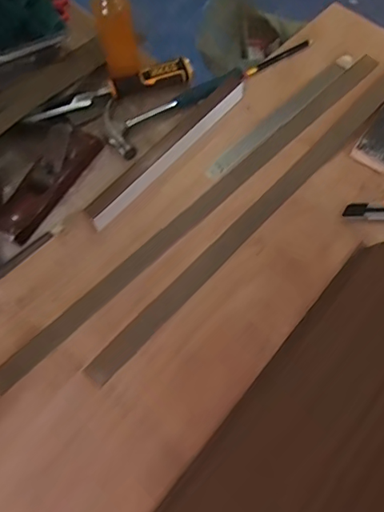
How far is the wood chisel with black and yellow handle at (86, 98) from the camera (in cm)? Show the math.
Opposite edges: (23, 121), (192, 67)
True span ≈ 27.3 cm
Span in pixels = √((192 − 23)² + (121 − 67)²) = 177 px
Focal length ≈ 490 px
Depth = focal length × true span / span in pixels = 490 × 27.3 / 177 = 75.6 cm
